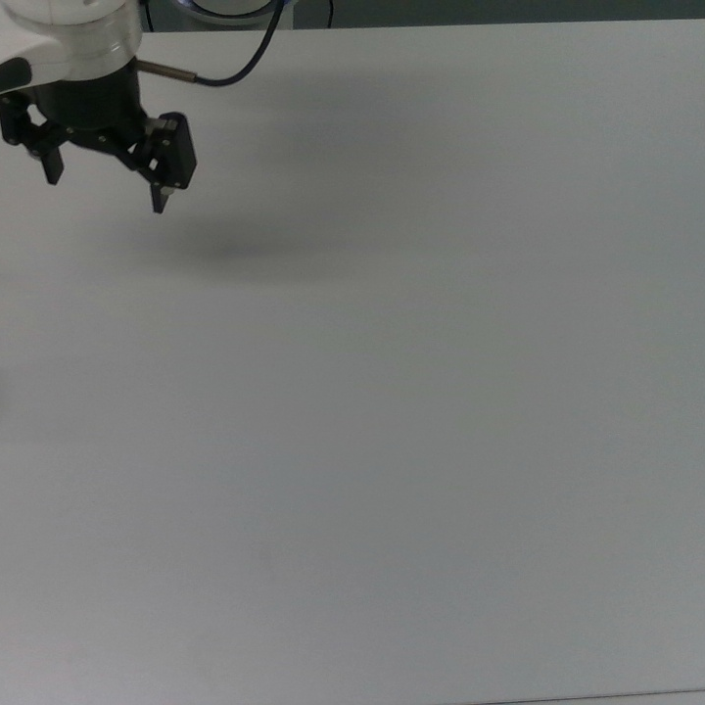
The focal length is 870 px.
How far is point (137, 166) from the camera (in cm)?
67.5
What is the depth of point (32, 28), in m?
0.537
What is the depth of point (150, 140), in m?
0.686
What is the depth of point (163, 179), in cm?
69.4
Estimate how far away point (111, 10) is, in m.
0.538
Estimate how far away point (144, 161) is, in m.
0.679
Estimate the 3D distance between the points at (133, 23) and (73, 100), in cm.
7.0
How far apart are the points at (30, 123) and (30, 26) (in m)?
0.173
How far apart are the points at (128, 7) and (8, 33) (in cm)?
7.6
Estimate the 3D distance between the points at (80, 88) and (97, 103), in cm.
1.8
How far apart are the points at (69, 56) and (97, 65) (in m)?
0.019
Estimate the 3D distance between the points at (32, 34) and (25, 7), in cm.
1.6
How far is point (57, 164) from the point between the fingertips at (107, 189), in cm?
4.5
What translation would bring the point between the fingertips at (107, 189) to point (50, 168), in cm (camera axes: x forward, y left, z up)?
-2.2, 4.2, 1.3
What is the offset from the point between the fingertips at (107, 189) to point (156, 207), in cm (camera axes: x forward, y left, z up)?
-1.5, -4.4, -1.7
